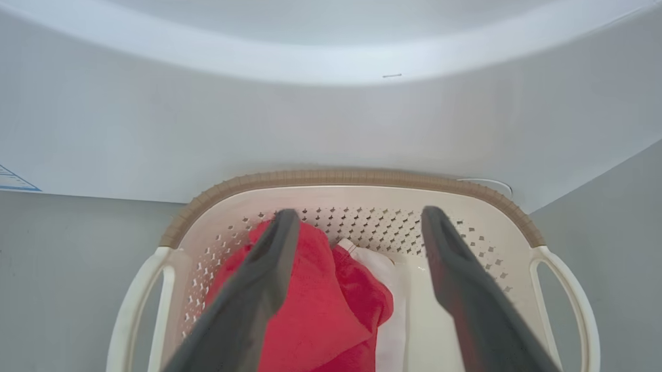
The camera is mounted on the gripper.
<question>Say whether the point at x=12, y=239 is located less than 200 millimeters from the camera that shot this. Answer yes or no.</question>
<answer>no</answer>
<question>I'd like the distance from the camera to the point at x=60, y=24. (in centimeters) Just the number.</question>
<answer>14.7</answer>
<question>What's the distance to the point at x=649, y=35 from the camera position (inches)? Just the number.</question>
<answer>5.0</answer>
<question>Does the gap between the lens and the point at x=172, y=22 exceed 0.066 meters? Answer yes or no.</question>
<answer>yes</answer>
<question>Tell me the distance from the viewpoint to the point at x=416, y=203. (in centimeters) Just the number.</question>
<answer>27.8</answer>
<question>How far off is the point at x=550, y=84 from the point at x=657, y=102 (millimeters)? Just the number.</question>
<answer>78</answer>
